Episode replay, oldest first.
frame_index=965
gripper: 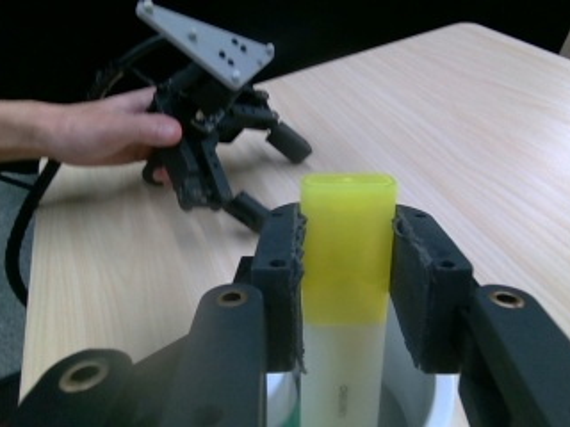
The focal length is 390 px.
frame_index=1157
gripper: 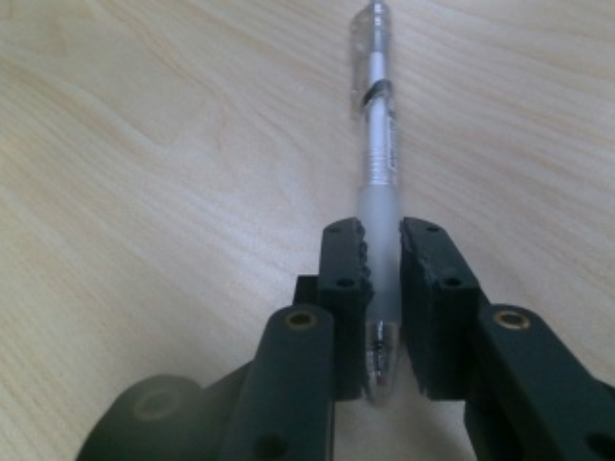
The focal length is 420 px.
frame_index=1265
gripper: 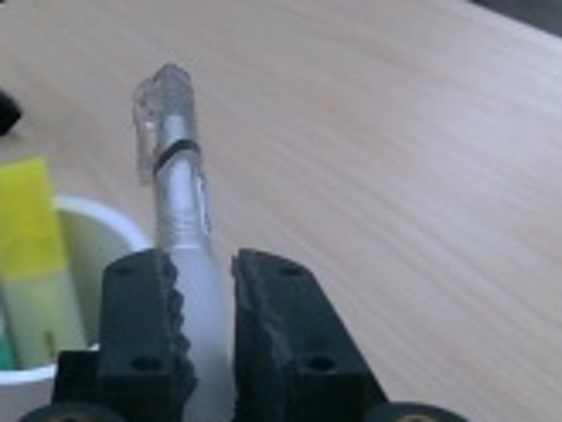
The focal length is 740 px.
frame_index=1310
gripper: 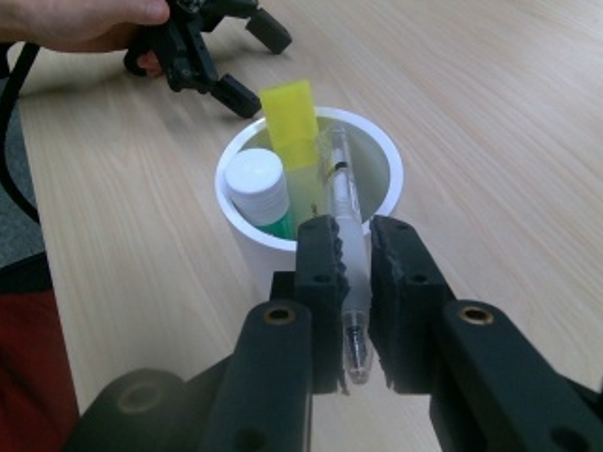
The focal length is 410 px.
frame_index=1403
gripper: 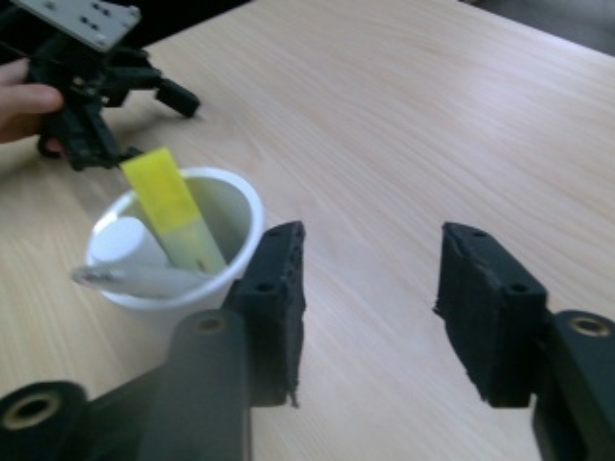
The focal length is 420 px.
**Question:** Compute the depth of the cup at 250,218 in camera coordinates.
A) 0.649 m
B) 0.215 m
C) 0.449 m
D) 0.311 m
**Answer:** B)

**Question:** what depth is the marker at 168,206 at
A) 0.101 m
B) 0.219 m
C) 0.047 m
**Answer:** B)

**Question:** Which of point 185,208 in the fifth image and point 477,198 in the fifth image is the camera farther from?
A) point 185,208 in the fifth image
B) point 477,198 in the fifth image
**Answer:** B)

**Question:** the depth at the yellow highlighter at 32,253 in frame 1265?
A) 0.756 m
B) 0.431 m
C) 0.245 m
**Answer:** C)

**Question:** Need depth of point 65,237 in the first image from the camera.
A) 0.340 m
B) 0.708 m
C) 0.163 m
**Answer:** A)

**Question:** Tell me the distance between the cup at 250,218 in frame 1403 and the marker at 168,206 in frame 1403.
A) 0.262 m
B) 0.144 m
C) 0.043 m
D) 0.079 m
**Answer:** C)

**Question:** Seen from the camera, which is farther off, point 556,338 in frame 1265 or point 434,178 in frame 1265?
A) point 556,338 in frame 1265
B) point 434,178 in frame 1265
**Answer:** B)

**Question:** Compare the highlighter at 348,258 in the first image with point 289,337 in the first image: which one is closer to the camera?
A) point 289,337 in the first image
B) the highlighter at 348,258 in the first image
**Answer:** A)

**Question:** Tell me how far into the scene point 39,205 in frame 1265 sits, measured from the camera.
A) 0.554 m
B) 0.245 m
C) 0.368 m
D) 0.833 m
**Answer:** B)

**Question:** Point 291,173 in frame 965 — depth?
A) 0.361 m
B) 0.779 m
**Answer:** A)

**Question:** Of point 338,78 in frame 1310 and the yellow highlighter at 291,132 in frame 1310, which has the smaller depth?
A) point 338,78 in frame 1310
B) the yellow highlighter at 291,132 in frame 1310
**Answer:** B)

